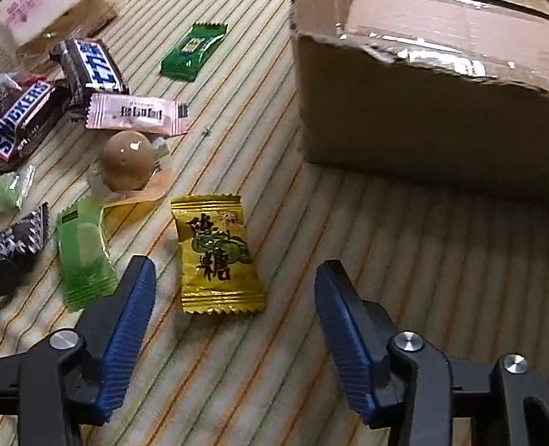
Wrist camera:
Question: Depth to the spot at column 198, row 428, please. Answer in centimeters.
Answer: about 11.1 centimeters

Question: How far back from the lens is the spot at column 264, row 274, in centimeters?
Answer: about 13.7 centimeters

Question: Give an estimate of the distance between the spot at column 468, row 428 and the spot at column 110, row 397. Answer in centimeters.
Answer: about 10.9 centimeters

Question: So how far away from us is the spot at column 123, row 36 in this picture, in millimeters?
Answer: about 220 millimeters

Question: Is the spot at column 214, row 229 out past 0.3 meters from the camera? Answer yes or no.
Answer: no

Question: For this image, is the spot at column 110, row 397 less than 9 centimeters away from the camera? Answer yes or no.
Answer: yes

